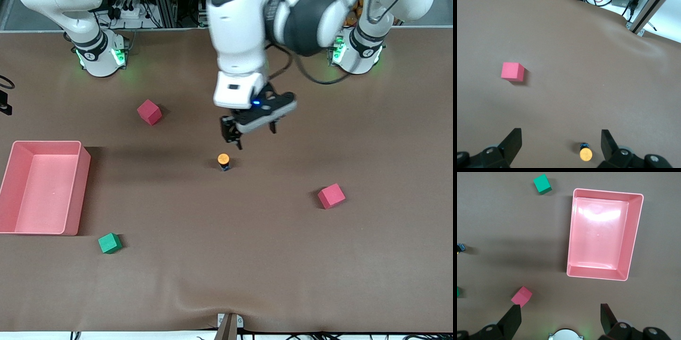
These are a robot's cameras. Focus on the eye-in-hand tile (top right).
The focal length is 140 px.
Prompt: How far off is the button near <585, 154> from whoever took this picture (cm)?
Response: ~41.7 centimeters

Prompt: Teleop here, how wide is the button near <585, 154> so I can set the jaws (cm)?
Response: ~3.7 centimeters

